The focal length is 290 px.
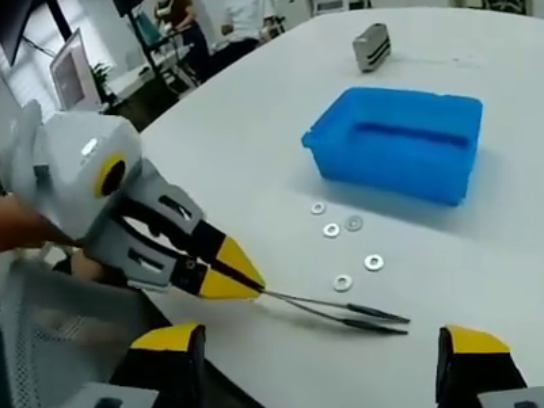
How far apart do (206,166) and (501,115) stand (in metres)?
0.427

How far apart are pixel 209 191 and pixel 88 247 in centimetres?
22.9

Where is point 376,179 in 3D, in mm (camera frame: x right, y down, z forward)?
(99, -23, 261)

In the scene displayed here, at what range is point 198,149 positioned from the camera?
19.05 inches

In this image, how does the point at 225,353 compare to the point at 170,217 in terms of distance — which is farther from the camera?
the point at 225,353

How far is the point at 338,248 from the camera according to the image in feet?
0.805

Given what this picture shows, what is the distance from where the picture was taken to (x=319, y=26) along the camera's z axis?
0.859 metres

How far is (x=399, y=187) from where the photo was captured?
0.249m

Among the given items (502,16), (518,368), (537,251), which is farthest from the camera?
(502,16)

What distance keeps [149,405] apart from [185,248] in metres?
0.160

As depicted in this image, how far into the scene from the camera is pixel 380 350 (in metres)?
0.172

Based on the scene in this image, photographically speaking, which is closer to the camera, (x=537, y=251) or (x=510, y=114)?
(x=537, y=251)

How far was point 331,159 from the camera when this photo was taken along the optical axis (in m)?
0.277

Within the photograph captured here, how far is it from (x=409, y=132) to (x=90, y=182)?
0.322 meters

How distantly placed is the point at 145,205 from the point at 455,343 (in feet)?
0.624

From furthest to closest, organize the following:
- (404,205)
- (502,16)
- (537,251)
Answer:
(502,16) > (404,205) > (537,251)

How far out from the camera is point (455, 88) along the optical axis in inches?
13.39

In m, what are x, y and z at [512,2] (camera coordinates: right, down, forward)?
(3.322, -2.948, 2.219)

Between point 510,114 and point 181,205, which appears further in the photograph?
point 510,114

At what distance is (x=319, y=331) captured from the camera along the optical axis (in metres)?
0.201

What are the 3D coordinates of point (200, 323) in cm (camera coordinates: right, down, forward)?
(-7.0, 11.0, 24.6)

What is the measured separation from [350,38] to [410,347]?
0.735 metres

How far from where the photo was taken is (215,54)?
212.3cm
